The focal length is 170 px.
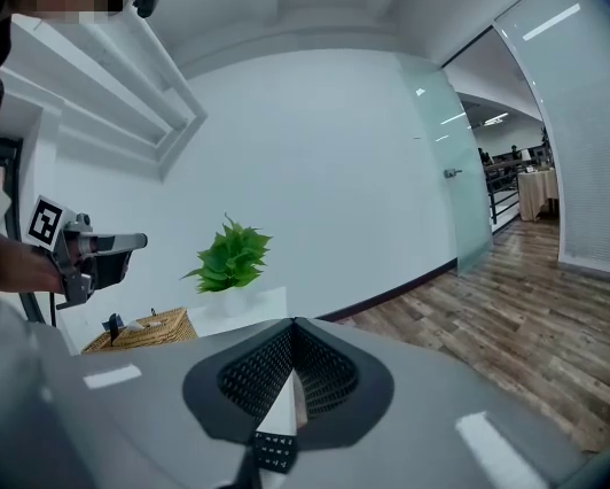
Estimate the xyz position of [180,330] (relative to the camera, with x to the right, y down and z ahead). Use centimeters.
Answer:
(-27.6, 19.6, 31.6)

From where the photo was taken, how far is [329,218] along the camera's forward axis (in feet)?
4.398

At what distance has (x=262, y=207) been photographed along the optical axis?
1.260m

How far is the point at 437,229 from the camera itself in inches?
59.26

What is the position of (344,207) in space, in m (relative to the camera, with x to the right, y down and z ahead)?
(0.317, -0.295, 1.343)

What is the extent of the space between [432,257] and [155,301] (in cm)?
233.9

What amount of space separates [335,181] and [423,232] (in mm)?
992

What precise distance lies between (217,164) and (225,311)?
116.1 cm

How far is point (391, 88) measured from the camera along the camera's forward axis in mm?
1250

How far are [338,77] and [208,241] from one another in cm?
184.7

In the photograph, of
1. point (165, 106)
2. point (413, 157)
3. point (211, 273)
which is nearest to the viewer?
point (211, 273)

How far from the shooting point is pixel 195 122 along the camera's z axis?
1091mm

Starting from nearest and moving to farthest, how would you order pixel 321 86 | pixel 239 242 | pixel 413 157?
pixel 239 242
pixel 321 86
pixel 413 157

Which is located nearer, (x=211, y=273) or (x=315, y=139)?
(x=211, y=273)

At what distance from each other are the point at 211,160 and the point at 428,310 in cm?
211.9

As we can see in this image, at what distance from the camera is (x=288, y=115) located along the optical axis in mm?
1179

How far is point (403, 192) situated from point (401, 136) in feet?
1.769

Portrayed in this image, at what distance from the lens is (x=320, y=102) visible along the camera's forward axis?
119.3 centimetres

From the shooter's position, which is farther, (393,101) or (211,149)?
(393,101)

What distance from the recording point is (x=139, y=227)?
83.8cm

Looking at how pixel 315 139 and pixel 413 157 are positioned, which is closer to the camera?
pixel 315 139

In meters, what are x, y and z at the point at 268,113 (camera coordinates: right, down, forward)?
(-0.281, -1.052, 1.156)

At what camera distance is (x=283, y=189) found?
1.262 meters
